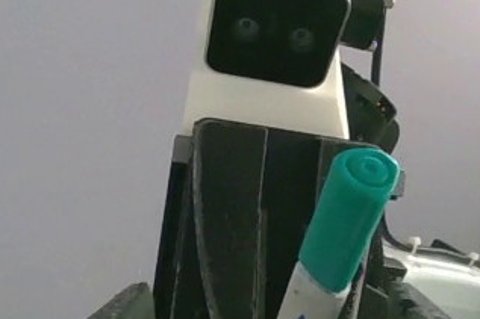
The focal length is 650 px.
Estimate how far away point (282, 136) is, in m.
0.20
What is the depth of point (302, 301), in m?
0.14
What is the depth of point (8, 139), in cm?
73.9
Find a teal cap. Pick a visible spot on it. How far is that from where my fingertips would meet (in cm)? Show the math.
Where the fingertips would meet: at (270, 296), depth: about 14.9 cm
Teal cap: at (361, 182), depth: about 11.4 cm
Ahead = object depth - fingertip depth = 11.4 - 14.9 = -3.5 cm
Right of the fingertips: about 1.6 cm
Down from the fingertips: about -2.4 cm
Total distance = sqrt(ahead^2 + right^2 + down^2) = sqrt((-3.5)^2 + 1.6^2 + (-2.4)^2) = 4.5 cm
